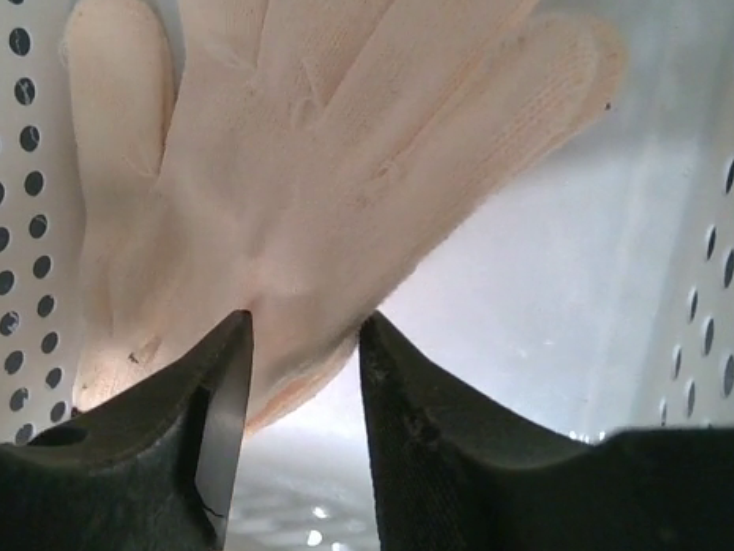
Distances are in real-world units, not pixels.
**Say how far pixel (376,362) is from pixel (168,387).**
Roughly 45 mm in a straight line.

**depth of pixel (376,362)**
Depth: 125 mm.

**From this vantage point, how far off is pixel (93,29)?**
173 mm or so.

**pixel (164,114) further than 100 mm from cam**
yes

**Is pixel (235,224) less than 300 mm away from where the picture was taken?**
yes

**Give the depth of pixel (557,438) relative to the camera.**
78 mm, roughly.

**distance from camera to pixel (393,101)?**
It's roughly 146 mm from the lens.

